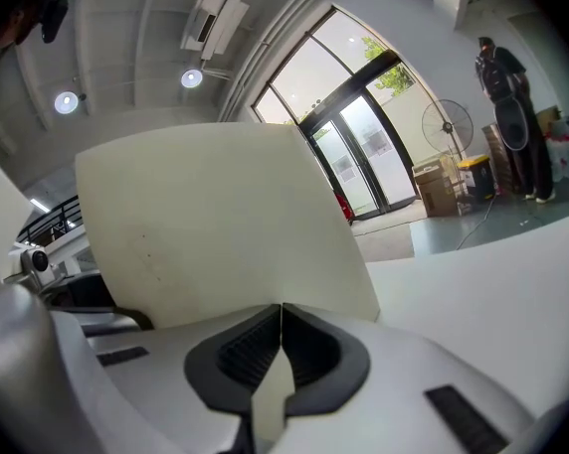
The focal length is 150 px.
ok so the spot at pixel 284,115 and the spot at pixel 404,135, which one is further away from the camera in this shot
spot at pixel 284,115
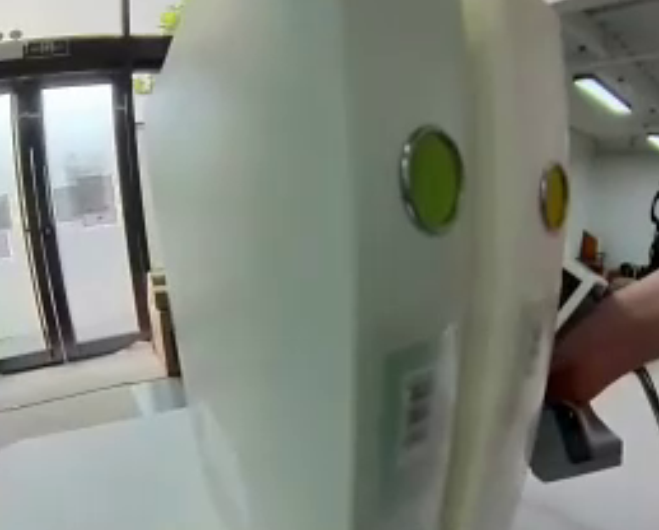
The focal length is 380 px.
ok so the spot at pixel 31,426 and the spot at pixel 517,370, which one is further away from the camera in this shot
spot at pixel 31,426
